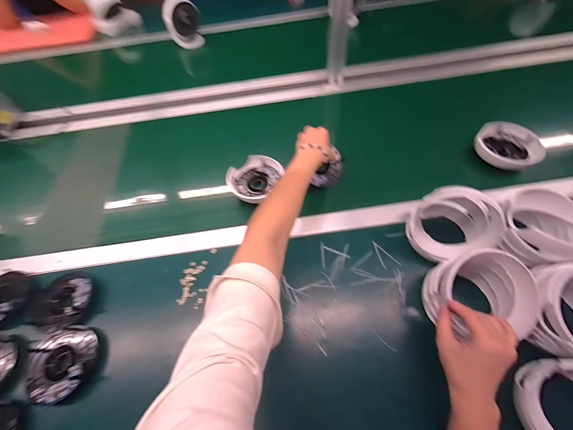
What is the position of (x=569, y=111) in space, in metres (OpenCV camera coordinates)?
(0.729, -0.267, 0.623)

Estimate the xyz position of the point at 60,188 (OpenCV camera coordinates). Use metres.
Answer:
(-0.526, -0.063, 0.564)

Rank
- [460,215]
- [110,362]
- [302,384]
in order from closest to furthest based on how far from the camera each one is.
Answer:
1. [302,384]
2. [110,362]
3. [460,215]

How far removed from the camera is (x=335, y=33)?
62.4 cm

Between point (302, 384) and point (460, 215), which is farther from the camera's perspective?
point (460, 215)

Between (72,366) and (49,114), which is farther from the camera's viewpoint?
(49,114)

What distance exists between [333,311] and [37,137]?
976mm

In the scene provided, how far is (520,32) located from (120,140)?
1.636 m

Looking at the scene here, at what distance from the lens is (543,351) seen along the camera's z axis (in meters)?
0.334

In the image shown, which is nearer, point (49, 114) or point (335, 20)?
point (335, 20)

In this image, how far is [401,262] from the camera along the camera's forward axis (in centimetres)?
43.3

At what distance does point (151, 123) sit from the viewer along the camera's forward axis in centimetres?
88.3

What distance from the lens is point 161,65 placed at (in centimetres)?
122.0

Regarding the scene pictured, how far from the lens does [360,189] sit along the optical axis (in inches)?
36.59

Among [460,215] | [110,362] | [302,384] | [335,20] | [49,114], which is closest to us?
[302,384]

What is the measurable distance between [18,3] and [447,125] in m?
1.892

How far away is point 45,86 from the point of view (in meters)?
1.305

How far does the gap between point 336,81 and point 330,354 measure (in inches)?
27.93

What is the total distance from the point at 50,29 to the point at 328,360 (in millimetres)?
1758

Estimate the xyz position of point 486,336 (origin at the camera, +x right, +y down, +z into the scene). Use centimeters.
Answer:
(22.8, 13.9, 27.6)

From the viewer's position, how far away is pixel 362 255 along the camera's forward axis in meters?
0.441

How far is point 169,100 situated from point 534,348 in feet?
3.623

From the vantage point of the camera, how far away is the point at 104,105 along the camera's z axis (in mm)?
803
